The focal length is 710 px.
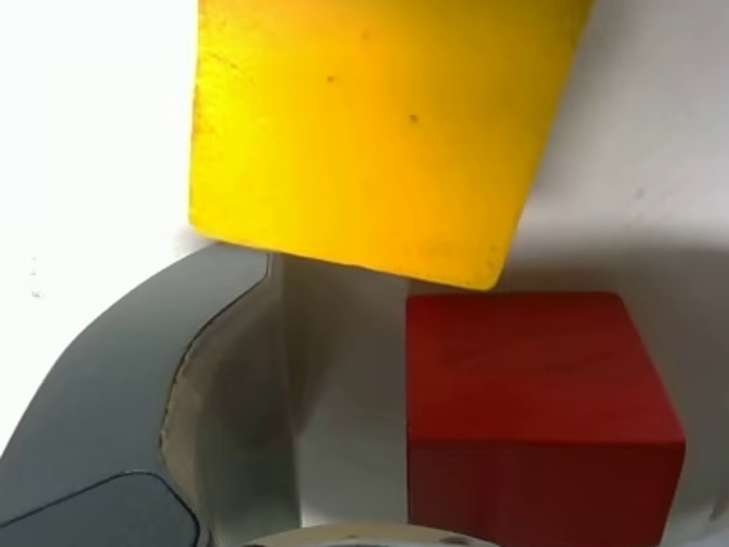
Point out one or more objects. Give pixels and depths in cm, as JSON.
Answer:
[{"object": "yellow cube", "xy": [378, 78], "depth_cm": 7.9}, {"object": "small red cube", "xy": [540, 416], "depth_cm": 10.9}]

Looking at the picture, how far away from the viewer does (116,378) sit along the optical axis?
85mm

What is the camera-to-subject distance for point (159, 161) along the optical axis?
12.8cm

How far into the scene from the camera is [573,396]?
11.3 cm

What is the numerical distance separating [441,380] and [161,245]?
2.43 inches

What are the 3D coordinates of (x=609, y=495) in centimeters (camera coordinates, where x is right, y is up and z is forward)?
(3.6, -3.3, 10.8)

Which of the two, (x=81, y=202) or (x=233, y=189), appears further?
(x=81, y=202)

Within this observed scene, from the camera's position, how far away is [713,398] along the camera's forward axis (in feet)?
0.491

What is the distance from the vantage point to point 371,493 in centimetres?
17.1

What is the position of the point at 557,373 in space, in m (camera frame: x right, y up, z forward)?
(0.031, -0.016, 0.117)

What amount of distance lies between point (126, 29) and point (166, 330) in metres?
0.055

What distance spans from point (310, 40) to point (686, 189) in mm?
79

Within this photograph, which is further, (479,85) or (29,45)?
(29,45)

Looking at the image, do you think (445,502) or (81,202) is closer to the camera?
(445,502)

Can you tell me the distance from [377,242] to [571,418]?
1.73 inches

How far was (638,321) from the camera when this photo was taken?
14.1cm

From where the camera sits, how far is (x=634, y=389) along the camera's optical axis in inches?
4.48

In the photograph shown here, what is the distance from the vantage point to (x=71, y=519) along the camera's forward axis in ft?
0.219
